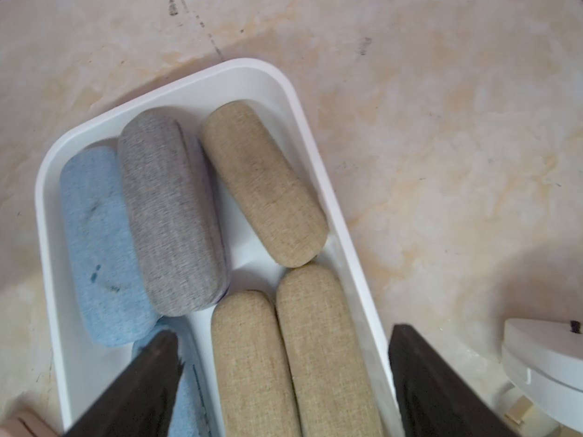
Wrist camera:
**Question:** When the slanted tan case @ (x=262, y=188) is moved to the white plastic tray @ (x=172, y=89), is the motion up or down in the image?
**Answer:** up

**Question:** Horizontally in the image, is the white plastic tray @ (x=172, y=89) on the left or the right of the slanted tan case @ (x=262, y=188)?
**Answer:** left

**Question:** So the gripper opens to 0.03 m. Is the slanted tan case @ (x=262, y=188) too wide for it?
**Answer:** yep

